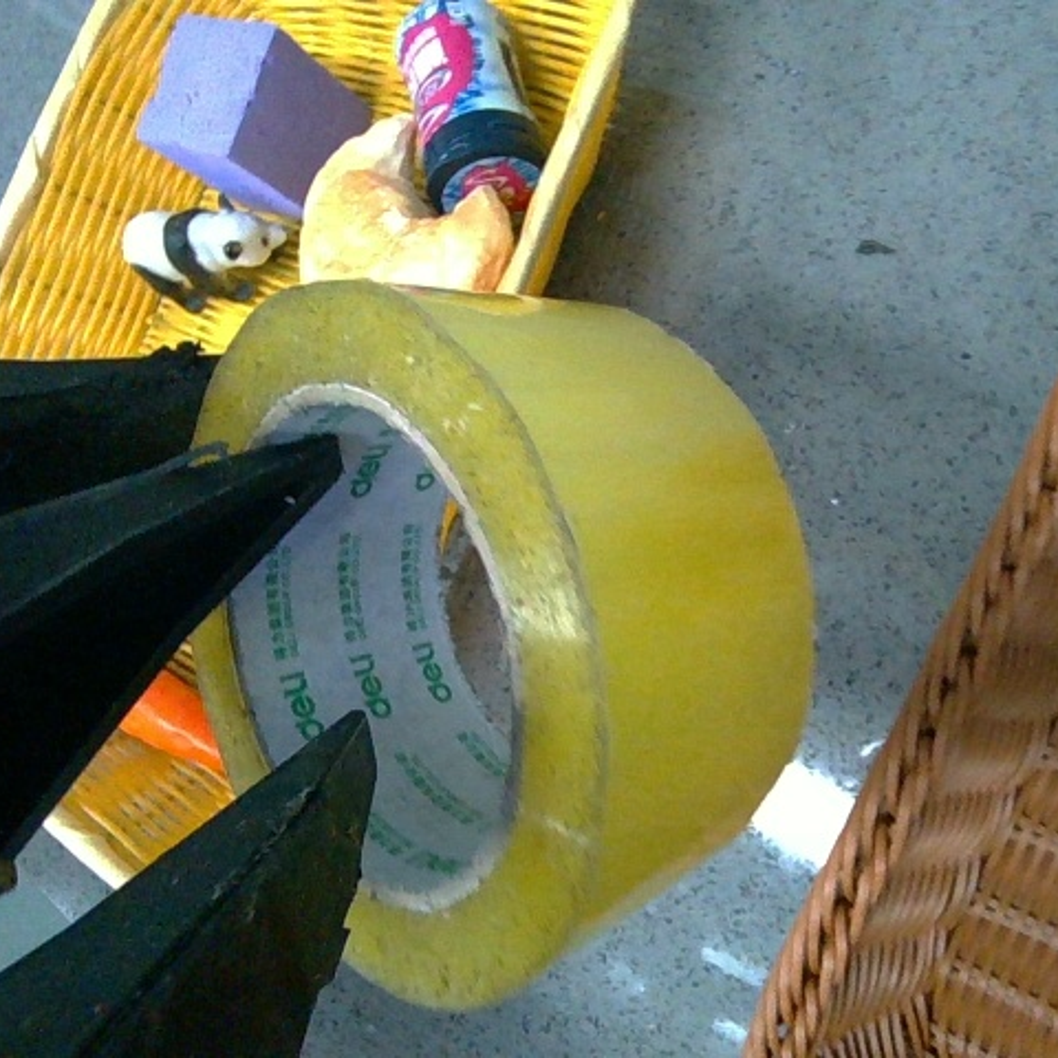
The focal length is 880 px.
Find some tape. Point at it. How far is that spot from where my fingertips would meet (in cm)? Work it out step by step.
Where the fingertips would meet: at (713, 736), depth ≈ 10.0 cm
Tape: at (600, 552), depth ≈ 10.5 cm
Ahead = object depth - fingertip depth = 10.5 - 10.0 = 0.5 cm
Right of the fingertips ≈ -1.3 cm
Down from the fingertips ≈ -2.1 cm
Total distance = sqrt(ahead^2 + right^2 + down^2) = sqrt(0.5^2 + (-1.3)^2 + (-2.1)^2) = 2.5 cm
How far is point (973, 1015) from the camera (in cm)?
25.0
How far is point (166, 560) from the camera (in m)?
0.137
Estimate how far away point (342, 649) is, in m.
0.172
